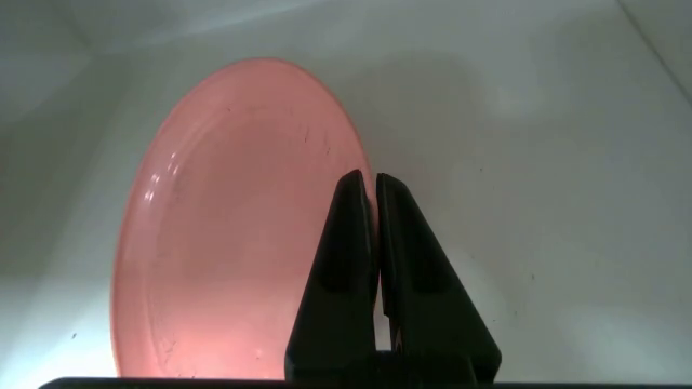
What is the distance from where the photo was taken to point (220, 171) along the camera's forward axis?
7.42 inches

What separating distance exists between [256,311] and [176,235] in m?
0.07

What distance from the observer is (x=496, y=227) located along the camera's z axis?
194 mm

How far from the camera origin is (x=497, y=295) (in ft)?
0.56

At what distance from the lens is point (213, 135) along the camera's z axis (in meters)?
0.19

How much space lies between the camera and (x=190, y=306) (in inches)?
7.35

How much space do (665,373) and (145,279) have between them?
242 mm

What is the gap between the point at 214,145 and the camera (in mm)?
190

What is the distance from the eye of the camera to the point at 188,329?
0.18 metres

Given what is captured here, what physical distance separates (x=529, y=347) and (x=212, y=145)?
0.592ft

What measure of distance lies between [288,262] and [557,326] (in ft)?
0.40

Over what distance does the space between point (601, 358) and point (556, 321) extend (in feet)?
0.07

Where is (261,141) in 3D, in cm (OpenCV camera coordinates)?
(-4.1, -2.7, 17.1)

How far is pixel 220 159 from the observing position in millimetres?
188

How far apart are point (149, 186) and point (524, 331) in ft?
0.68

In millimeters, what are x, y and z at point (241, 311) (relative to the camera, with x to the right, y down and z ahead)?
(-50, 56, 172)

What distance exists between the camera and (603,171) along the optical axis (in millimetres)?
179

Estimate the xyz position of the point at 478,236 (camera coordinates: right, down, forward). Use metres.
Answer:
(0.072, 0.021, 0.192)
